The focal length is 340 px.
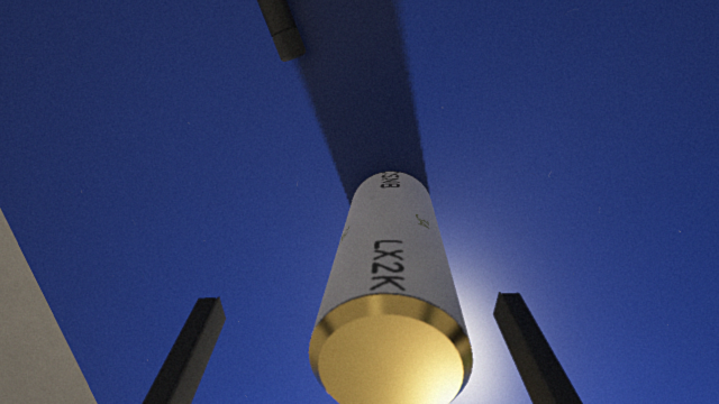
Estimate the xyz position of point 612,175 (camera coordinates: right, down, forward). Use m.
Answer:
(0.155, -0.016, 0.209)

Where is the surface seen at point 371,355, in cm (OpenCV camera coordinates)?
(0.4, 4.7, 10.5)

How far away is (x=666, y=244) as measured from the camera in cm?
22.2

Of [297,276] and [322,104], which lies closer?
[322,104]

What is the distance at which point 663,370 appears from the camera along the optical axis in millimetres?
260

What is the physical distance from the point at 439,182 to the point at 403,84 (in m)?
0.065

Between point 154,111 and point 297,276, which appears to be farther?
point 297,276

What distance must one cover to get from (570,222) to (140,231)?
304mm

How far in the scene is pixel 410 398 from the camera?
11.0 centimetres

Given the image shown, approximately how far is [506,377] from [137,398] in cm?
34.1

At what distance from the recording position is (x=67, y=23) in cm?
20.5

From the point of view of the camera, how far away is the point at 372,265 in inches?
4.59

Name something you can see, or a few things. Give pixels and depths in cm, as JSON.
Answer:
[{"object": "can", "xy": [391, 304], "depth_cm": 9.9}]

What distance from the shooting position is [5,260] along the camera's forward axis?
4.927ft

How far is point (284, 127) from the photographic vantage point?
0.217 metres

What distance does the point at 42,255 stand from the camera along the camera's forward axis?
274mm

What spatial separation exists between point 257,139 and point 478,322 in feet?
0.683

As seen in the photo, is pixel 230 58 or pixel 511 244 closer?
pixel 230 58
